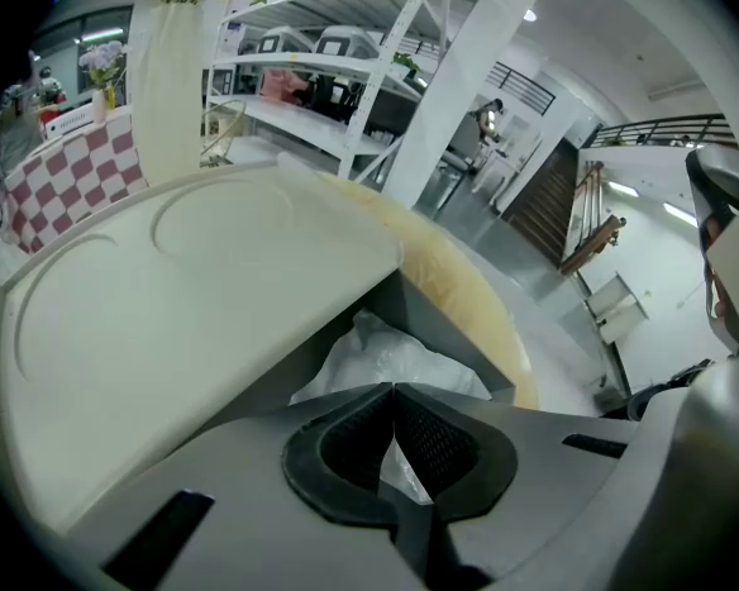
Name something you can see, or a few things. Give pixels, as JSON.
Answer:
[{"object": "grey box wall", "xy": [422, 309]}]

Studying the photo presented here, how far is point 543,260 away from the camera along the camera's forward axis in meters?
2.13

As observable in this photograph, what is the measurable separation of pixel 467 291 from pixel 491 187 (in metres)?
4.01

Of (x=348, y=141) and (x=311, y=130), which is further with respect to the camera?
(x=311, y=130)

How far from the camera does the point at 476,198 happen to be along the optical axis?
8.358 feet

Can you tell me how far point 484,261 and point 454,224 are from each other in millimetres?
447

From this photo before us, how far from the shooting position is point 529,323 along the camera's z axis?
3.779ft

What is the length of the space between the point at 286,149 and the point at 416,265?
215.6cm

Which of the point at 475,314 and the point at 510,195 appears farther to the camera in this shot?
the point at 510,195

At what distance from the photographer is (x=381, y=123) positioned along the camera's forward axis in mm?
1130

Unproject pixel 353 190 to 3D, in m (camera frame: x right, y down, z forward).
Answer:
(-0.030, -0.183, 0.309)

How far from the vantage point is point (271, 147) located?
155.9 cm

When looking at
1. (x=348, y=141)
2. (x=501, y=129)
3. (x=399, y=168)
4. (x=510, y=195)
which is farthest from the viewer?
(x=501, y=129)

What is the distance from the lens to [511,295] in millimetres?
1255

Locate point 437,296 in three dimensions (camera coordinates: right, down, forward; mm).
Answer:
(83, 2, 226)

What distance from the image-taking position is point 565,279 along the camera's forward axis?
2112mm

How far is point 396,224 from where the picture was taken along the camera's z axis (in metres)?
0.29

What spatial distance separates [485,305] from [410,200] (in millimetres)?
1268
